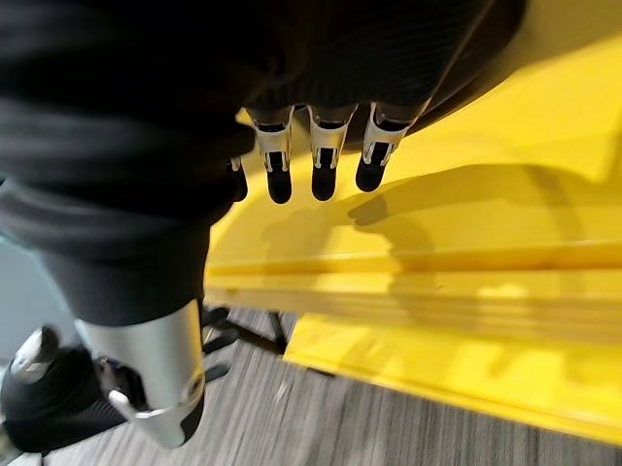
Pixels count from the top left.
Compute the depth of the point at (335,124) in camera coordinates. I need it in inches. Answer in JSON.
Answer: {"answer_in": 5.1}
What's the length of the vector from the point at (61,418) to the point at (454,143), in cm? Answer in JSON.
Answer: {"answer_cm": 32.3}
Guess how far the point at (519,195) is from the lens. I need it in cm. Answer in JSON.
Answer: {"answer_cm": 14.3}
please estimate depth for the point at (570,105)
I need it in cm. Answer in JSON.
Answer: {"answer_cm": 15.7}
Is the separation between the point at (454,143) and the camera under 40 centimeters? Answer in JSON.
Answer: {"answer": true}
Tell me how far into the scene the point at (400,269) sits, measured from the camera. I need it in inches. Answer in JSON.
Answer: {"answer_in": 6.1}
